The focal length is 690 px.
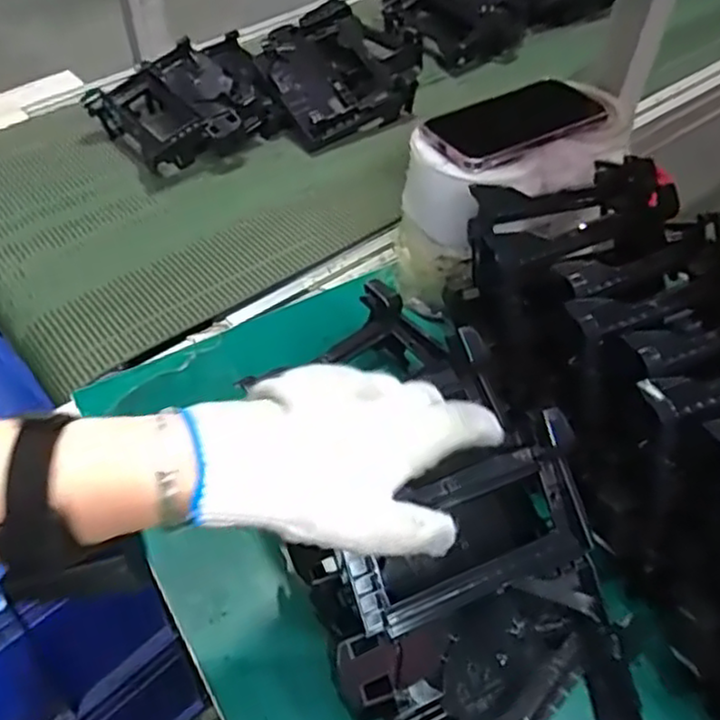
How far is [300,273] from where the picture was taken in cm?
74.6

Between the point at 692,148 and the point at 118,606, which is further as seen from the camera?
the point at 692,148

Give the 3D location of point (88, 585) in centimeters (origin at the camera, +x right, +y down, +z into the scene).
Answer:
(-14.3, 11.9, 36.2)

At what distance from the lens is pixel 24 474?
1.022 feet

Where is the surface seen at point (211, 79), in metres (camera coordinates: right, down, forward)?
(-0.192, -0.363, 0.888)

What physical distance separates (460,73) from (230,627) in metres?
0.873

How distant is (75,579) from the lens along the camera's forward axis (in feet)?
1.174

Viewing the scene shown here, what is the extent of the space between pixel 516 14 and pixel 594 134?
532 millimetres

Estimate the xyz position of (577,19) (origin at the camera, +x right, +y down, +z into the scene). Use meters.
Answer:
(0.350, -0.549, 1.109)

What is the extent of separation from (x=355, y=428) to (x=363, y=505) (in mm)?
39

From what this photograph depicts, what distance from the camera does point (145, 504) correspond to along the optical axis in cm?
31.9

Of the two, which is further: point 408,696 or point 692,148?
point 692,148

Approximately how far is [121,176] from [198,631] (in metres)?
0.599

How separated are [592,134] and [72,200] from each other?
0.604 metres

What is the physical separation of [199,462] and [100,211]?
23.39 inches

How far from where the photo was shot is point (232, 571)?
0.499 metres

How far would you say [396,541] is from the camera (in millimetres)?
347

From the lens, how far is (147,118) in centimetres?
95.8

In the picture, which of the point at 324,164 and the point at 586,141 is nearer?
the point at 586,141

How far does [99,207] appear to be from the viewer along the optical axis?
82.5 centimetres

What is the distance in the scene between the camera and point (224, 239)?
2.529 feet

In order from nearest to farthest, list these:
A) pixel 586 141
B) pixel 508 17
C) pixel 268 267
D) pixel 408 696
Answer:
1. pixel 408 696
2. pixel 586 141
3. pixel 268 267
4. pixel 508 17

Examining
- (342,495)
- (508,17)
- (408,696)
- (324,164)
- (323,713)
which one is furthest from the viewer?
(508,17)
